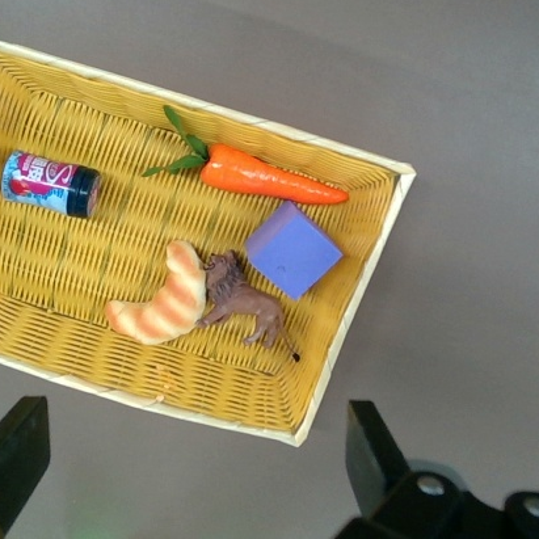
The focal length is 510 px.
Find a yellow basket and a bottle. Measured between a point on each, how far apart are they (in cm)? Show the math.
Yellow basket: at (21, 276), depth ≈ 52.1 cm
Bottle: at (66, 188), depth ≈ 44.9 cm
Offset across the image ≈ 11.0 cm
Depth offset = 52.1 - 44.9 = 7.2 cm
Total distance = sqrt(offset across the image^2 + depth offset^2) = sqrt(11.0^2 + 7.2^2) = 13.1 cm
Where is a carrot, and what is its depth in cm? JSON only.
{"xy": [228, 168], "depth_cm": 46.0}
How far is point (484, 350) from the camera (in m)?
0.541
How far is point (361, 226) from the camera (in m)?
0.476
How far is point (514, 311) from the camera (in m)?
0.531
